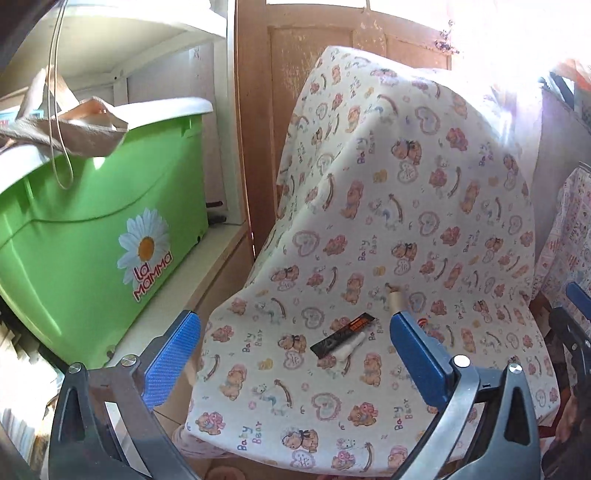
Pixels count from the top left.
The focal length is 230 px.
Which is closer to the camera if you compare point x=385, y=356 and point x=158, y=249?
point x=385, y=356
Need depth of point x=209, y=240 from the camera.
about 44.3 centimetres
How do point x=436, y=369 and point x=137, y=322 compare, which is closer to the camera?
point x=436, y=369
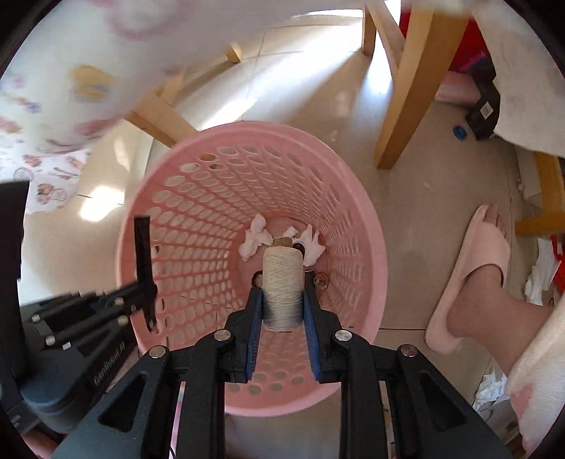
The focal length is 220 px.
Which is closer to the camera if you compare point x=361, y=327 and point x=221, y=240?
point x=361, y=327
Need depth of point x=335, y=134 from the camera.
about 34.9 centimetres
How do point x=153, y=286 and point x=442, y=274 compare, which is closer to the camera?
point x=153, y=286
